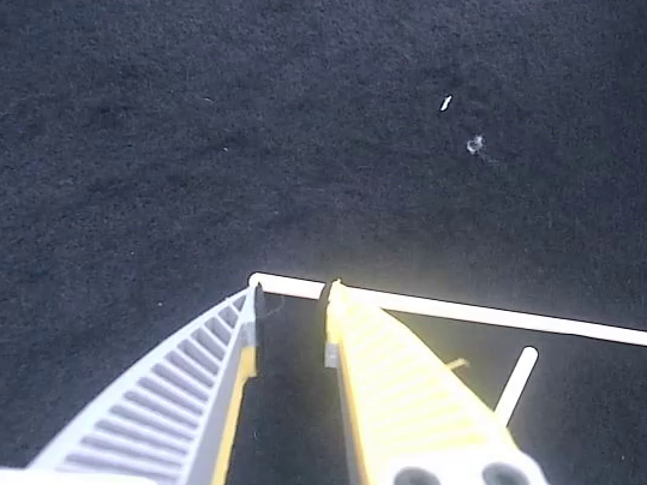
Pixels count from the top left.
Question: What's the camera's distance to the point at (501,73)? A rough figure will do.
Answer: 23cm

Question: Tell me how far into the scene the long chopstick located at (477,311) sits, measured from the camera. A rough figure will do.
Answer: 20cm

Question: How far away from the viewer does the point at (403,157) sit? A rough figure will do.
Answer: 21cm

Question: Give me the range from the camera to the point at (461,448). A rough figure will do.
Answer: 9cm

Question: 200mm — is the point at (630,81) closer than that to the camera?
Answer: No

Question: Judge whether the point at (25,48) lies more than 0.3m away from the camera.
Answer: No

